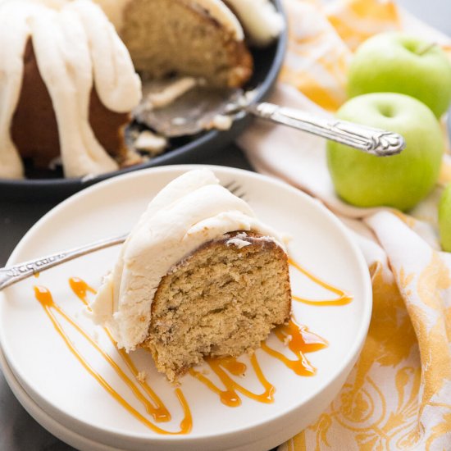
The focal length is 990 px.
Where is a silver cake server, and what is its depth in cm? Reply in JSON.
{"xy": [240, 102], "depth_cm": 74.8}
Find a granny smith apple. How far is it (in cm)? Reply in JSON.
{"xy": [392, 169], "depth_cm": 66.4}
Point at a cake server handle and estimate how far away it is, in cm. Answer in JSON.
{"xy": [332, 129], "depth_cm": 66.4}
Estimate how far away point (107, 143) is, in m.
0.715
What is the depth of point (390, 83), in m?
0.731
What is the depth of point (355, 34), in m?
0.838
